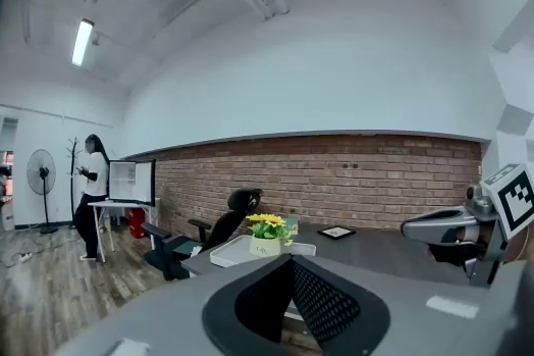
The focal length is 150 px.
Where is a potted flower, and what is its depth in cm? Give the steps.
Pixel: (269, 232)
Edge pixels: (252, 236), (290, 232)
Span in pixels = √((290 - 252)² + (236 - 232)²) = 38 px
Real span ≈ 15.2 cm
Depth = focal length · real span / span in pixels = 150 · 15.2 / 38 = 60.0 cm
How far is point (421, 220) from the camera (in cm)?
17.4
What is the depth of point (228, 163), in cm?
136.6
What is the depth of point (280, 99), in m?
1.067
